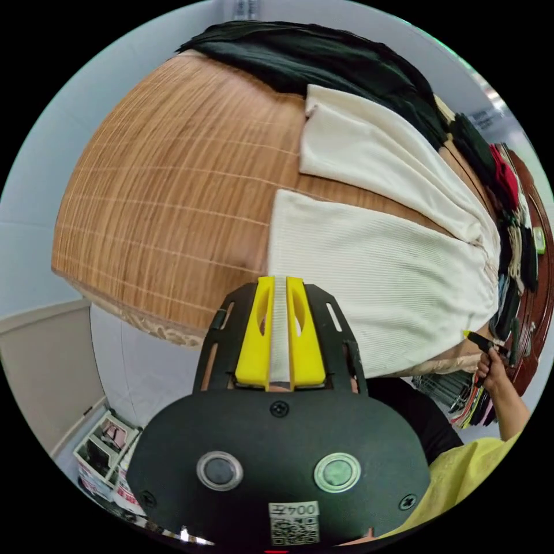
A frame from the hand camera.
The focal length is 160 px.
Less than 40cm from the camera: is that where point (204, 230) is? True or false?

True.

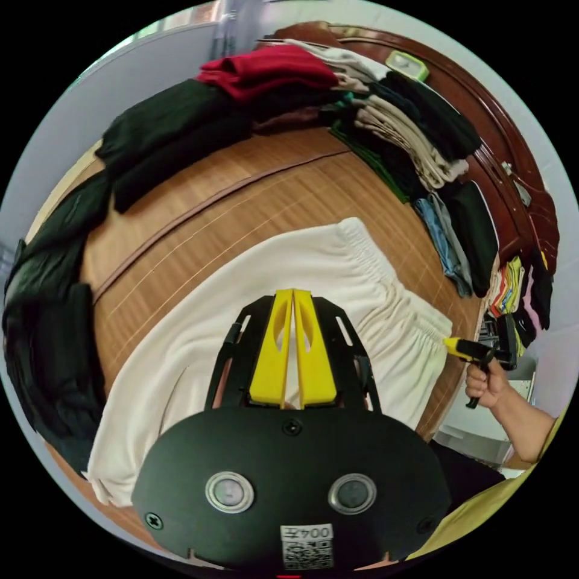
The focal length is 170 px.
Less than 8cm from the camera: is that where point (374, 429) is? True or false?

True.

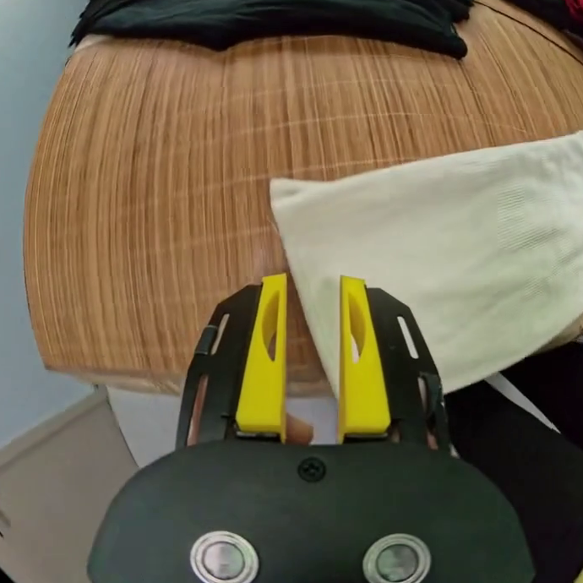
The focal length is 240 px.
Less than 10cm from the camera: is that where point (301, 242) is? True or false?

False.

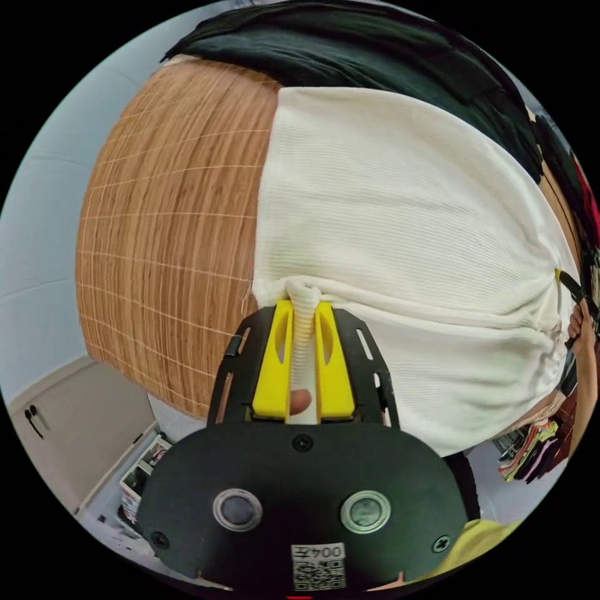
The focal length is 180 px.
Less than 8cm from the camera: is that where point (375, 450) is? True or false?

True.

